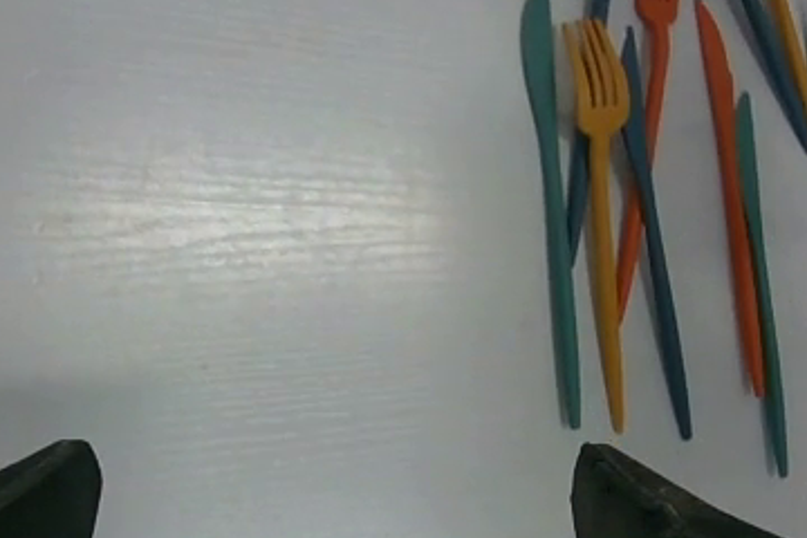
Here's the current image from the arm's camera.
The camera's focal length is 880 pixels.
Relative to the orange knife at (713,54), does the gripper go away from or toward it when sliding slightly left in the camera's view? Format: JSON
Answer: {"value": "away from"}
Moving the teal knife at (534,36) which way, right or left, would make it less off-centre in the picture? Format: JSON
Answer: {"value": "left"}
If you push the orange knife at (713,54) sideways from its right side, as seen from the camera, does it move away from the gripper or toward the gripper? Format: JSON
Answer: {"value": "toward the gripper"}
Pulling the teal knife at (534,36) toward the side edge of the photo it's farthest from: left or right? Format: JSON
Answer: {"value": "left"}
